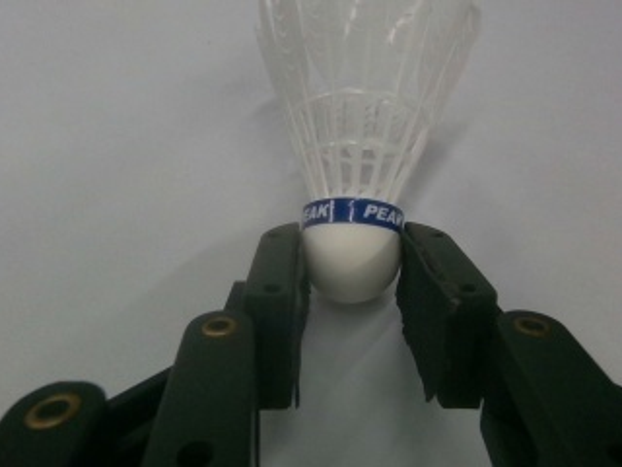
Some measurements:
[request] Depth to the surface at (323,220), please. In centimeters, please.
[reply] 8.6 cm
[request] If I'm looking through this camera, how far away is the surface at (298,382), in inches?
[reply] 3.8 in
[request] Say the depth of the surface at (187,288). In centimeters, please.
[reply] 11.0 cm
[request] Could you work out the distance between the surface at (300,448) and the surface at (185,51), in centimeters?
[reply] 13.9 cm
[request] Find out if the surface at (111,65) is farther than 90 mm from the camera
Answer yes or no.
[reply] Yes
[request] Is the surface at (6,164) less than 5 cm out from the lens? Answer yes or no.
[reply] No
